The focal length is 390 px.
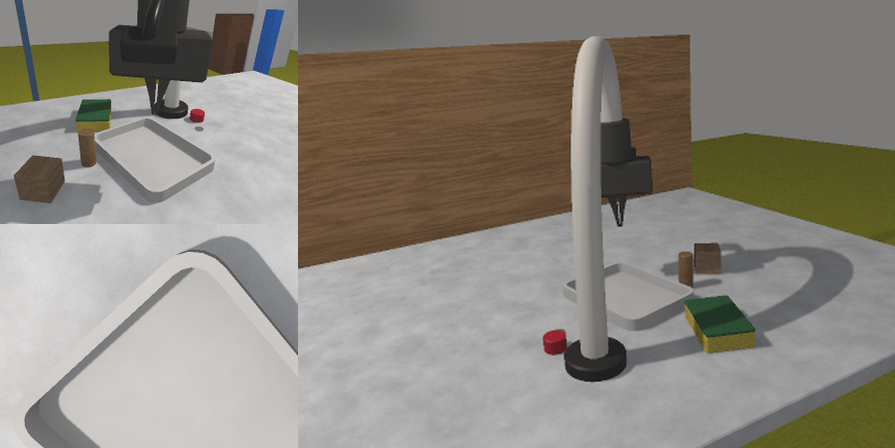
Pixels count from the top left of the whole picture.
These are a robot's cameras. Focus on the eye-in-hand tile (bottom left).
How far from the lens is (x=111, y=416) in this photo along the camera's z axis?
25.3 centimetres

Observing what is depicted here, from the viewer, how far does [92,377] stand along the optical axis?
0.813 feet

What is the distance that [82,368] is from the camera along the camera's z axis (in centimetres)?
24.7

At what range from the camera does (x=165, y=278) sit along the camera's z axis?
0.20 meters

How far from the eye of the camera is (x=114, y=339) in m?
0.24

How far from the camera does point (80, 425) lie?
0.847ft
